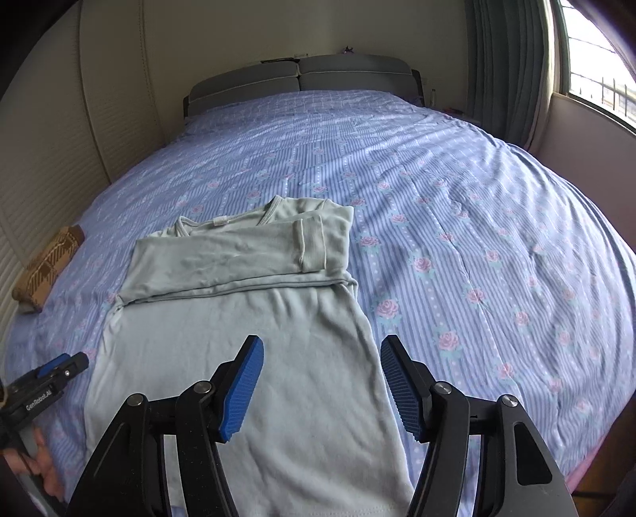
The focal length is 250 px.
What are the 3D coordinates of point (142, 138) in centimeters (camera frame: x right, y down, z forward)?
(-156.0, -117.8, 145.7)

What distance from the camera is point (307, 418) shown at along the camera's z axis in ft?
0.53

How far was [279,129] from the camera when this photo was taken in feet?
2.28

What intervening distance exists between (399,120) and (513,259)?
0.81m

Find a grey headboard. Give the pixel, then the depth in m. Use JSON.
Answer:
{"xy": [302, 80], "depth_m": 1.390}

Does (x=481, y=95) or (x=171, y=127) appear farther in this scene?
(x=171, y=127)

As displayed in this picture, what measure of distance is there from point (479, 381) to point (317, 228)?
0.24 m

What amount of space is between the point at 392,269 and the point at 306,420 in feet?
0.55

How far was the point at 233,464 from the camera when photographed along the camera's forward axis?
0.455ft

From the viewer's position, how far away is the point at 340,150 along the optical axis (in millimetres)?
483

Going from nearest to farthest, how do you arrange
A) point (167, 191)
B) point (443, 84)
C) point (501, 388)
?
point (501, 388) → point (167, 191) → point (443, 84)

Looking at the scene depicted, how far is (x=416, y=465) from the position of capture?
0.13 metres

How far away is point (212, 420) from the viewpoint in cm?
6.1

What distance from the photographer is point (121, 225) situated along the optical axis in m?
0.38

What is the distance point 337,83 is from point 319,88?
0.13 metres

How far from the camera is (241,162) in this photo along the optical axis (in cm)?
47.6

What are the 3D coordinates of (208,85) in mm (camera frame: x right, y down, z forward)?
(-908, -1494, 1361)

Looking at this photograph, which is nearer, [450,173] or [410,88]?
[450,173]
